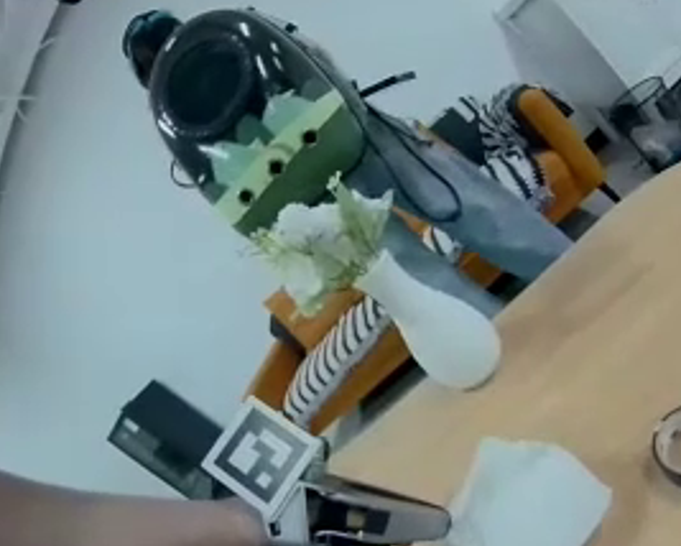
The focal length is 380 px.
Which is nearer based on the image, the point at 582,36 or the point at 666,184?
the point at 666,184

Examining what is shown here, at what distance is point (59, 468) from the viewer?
7.938 ft

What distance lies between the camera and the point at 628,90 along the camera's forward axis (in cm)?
120.5

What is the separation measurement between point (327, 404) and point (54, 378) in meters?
2.31

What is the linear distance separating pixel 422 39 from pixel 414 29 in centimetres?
5.7

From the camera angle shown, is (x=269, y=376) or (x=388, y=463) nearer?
(x=388, y=463)

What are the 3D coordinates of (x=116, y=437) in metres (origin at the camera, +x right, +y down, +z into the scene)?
(-1.407, 0.969, 2.038)

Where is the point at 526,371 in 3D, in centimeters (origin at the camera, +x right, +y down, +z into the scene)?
(21.1, 10.5, 40.0)

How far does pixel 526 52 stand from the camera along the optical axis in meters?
1.61

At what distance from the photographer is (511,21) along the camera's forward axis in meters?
1.51

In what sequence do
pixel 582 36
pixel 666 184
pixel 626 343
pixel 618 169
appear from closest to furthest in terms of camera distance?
1. pixel 626 343
2. pixel 666 184
3. pixel 582 36
4. pixel 618 169

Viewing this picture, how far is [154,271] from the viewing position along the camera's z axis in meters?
2.11

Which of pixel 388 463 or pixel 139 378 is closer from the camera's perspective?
pixel 388 463

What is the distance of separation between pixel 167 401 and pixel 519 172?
7.507 feet

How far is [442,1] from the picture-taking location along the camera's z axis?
5.236 feet

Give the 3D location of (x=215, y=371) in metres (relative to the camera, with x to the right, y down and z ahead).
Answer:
(-0.775, 0.588, 2.253)

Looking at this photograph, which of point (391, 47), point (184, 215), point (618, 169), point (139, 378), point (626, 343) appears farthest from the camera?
point (139, 378)

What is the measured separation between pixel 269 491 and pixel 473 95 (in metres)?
1.87

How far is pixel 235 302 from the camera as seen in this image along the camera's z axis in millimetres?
2109

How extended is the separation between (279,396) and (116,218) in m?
1.39

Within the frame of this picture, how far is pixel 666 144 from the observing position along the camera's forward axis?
3.583 ft

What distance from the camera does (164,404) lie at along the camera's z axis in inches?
87.09

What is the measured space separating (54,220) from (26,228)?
0.27m
